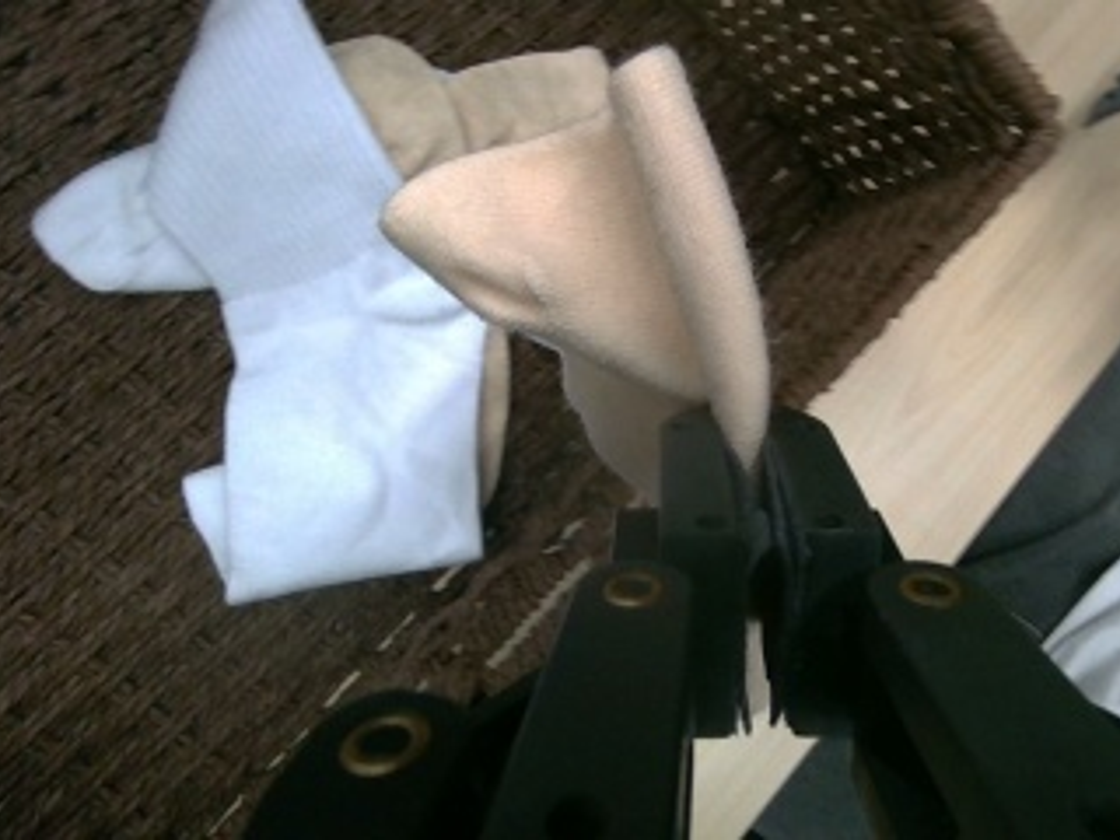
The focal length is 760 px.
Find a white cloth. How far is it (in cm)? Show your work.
Position in the image: (337, 502)
Endpoints: (169, 108), (412, 570)
Span in pixels = sqrt((412 - 169)^2 + (570 - 108)^2) = 522 px
Real span: about 15.7 cm
Distance from the camera = focal length * real span / span in pixels = 760 * 15.7 / 522 = 22.9 cm
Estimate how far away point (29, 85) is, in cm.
23.4
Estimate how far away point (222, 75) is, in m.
0.220
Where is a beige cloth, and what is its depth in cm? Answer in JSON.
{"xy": [575, 229], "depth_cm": 10.9}
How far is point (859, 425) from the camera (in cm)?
34.4
